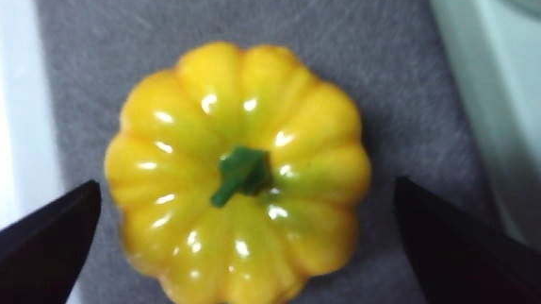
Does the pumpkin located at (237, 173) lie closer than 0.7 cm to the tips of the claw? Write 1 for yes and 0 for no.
0
